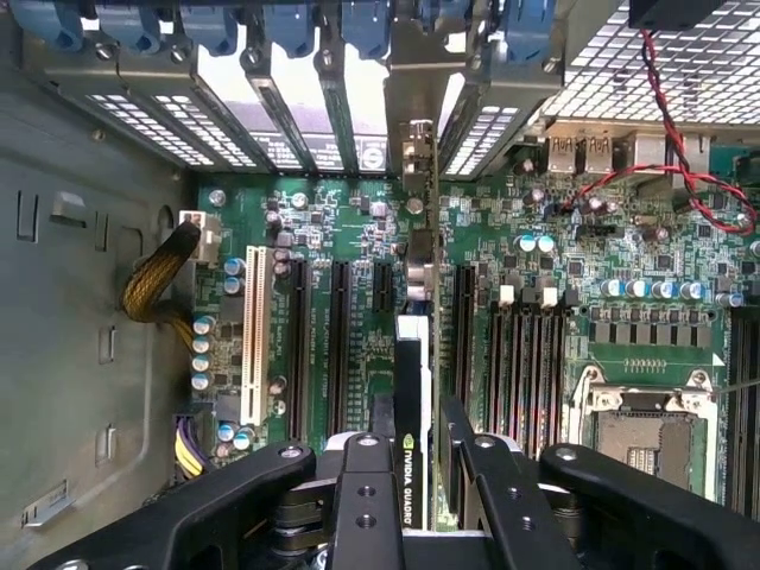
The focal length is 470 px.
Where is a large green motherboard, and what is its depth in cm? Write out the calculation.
Location: (584, 320)
Edge pixels: (196, 305), (729, 344)
Size in the image = sqrt((729 - 196)^2 + (344 - 305)^2) = 534 px
Physical size: about 27.3 cm
Depth = focal length * physical size / size in the image = 470 * 27.3 / 534 = 24.0 cm
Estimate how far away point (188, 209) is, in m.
0.238
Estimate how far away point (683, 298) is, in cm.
23.7
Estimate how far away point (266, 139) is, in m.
0.185
